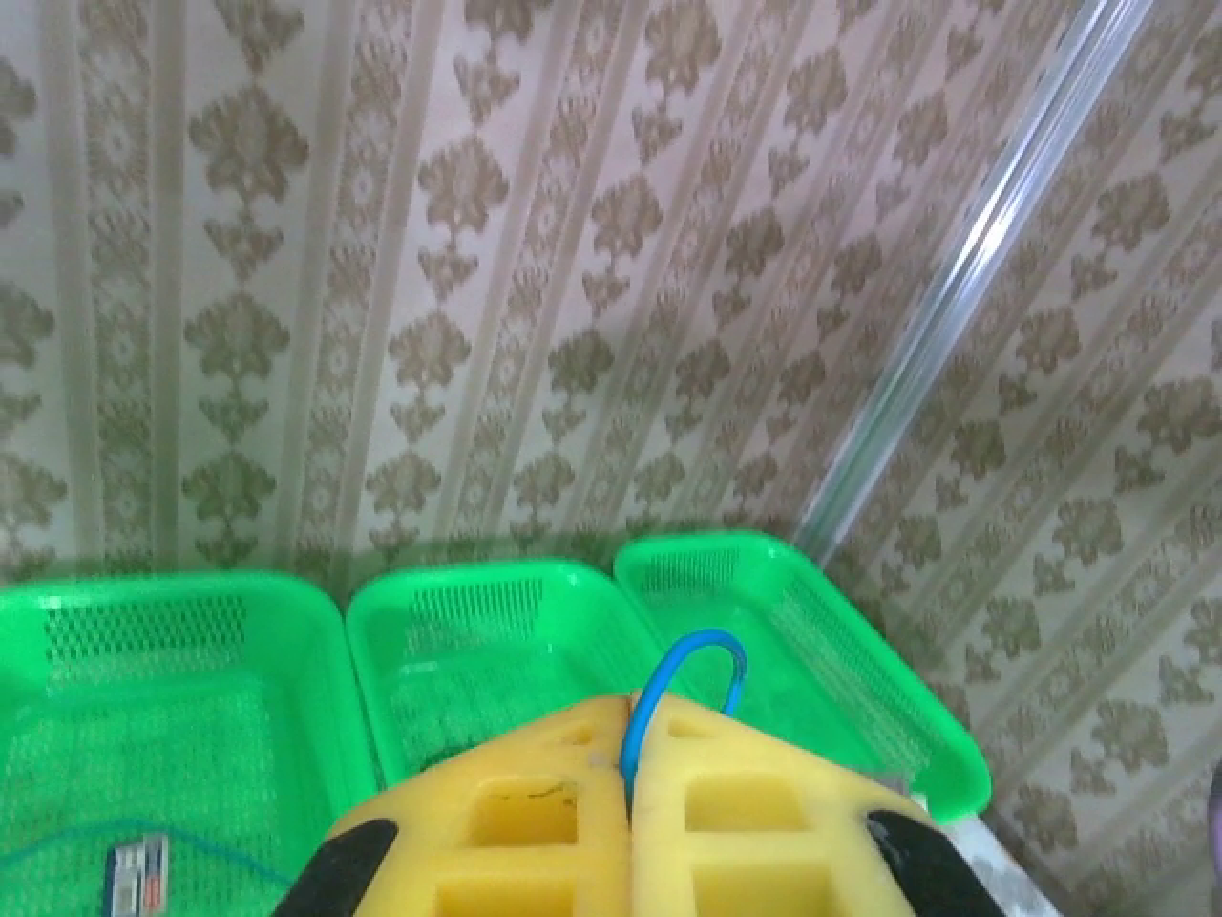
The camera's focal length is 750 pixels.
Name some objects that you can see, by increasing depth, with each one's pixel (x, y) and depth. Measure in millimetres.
1. green plastic basket: [222, 711], 599 mm
2. green plastic basket: [449, 660], 711 mm
3. green plastic basket: [821, 681], 838 mm

